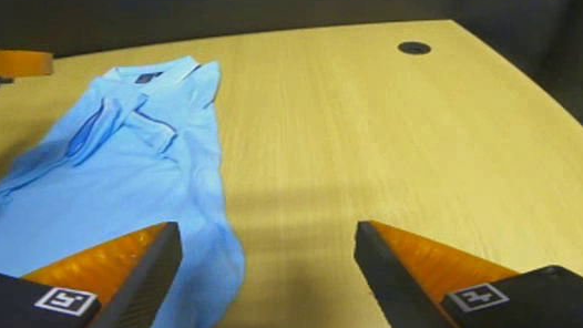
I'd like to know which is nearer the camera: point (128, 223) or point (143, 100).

point (128, 223)

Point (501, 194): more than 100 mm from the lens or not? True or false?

true

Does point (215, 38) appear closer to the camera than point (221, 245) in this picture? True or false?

false

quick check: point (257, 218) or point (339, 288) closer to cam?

point (339, 288)

